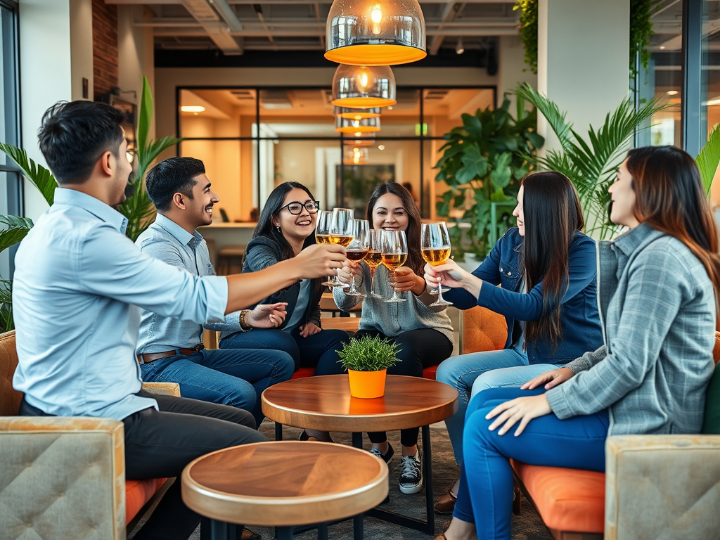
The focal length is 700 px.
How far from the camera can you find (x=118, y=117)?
1.83 meters

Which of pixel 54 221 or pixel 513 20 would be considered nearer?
pixel 54 221

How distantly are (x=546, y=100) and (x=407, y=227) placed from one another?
90.4 inches

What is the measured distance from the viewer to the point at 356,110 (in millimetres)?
6777

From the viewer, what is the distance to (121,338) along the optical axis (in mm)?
1781

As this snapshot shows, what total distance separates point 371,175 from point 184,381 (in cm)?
1053

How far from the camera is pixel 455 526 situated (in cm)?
209

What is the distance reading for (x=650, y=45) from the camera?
6.13 meters

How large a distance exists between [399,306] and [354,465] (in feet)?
5.68

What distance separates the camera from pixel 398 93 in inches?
453

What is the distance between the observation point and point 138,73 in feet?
28.9

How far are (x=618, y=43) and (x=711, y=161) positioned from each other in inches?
93.1

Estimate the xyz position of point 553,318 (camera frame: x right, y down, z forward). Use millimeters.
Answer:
(674, 168, 2443)

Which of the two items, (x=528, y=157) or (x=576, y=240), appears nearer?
(x=576, y=240)

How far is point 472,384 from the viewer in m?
2.66

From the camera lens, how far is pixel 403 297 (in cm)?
321

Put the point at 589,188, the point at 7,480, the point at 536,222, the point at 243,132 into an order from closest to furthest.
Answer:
the point at 7,480 < the point at 536,222 < the point at 589,188 < the point at 243,132

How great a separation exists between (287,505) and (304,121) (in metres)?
11.5

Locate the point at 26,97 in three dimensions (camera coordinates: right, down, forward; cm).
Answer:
(-276, -143, 579)

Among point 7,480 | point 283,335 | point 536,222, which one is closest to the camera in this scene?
point 7,480

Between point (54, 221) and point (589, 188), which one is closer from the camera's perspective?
point (54, 221)

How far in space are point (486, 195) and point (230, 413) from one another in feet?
17.0

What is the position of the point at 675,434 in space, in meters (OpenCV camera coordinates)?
(0.74, 0.39, 1.64)
